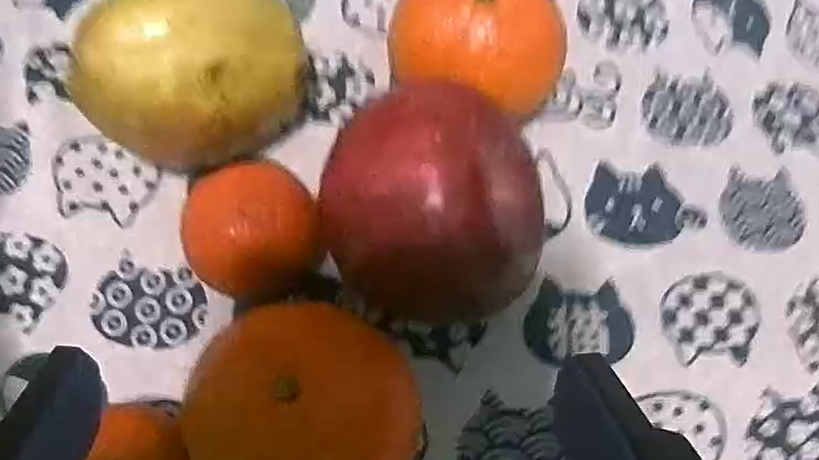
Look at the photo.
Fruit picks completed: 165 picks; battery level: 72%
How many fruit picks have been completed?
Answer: 165 picks have been completed.
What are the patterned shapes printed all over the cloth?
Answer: They are cartoon cats with different patterns.
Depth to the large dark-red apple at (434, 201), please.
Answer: 6.9 in
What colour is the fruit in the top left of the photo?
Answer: Yellow
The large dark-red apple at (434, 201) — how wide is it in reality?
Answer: 2.5 in
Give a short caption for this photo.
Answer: Assorted fruit on a cat-print cloth
